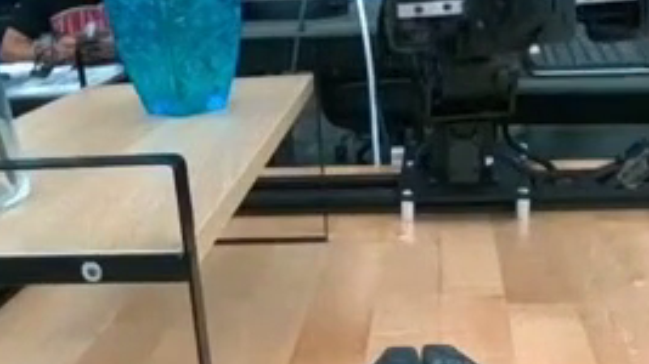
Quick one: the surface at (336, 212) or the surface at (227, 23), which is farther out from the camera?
surface at (336, 212)
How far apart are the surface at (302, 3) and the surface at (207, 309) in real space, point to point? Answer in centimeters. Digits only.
65.1
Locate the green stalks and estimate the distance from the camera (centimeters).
No green stalks in this image
